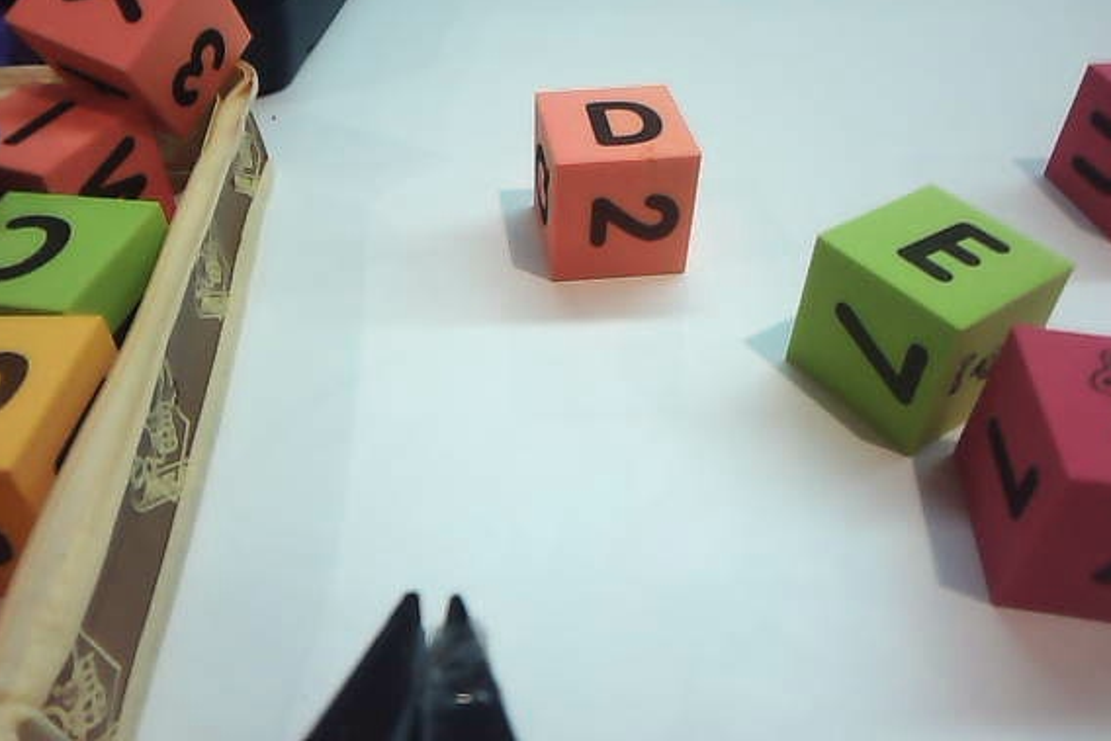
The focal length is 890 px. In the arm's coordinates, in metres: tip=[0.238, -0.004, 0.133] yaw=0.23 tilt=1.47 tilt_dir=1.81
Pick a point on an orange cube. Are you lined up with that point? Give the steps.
Orange cube: at (617, 180)
Spot straight below the gripper: below the image
Gap right in the image ≈ 0.037 m
Gap up in the image ≈ 0.208 m
Image right, in the arm's axes = (cos(yaw), sin(yaw)) = (cos(0.23), sin(0.23)) = (0.974, 0.228)
Image up, in the arm's axes = (-sin(yaw), cos(yaw)) = (-0.228, 0.974)
Move = gap right × image right + gap up × image up = 0.037 × (0.974, 0.228) + 0.208 × (-0.228, 0.974) = (-0.011, 0.211) m
New position = tip + move = (0.238, -0.004) + (-0.011, 0.211) = (0.227, 0.207) m
Distance to move = √((-0.011)² + 0.211²) = 0.211 m
Lined up (within 0.02 m)? 0.211 ≥ 0.02, so no
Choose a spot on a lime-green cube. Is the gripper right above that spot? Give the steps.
Lime-green cube: at (926, 311)
Spot straight below the gripper: below the image
Gap right in the image ≈ 0.114 m
Gap up in the image ≈ 0.135 m
Image right, in the arm's axes = (cos(yaw), sin(yaw)) = (cos(0.23), sin(0.23)) = (0.974, 0.228)
Image up, in the arm's axes = (-sin(yaw), cos(yaw)) = (-0.228, 0.974)
Move = gap right × image right + gap up × image up = 0.114 × (0.974, 0.228) + 0.135 × (-0.228, 0.974) = (0.080, 0.157) m
New position = tip + move = (0.238, -0.004) + (0.080, 0.157) = (0.318, 0.153) m
Distance to move = √(0.080² + 0.157²) = 0.176 m
Lined up (within 0.02 m)? 0.176 ≥ 0.02, so no
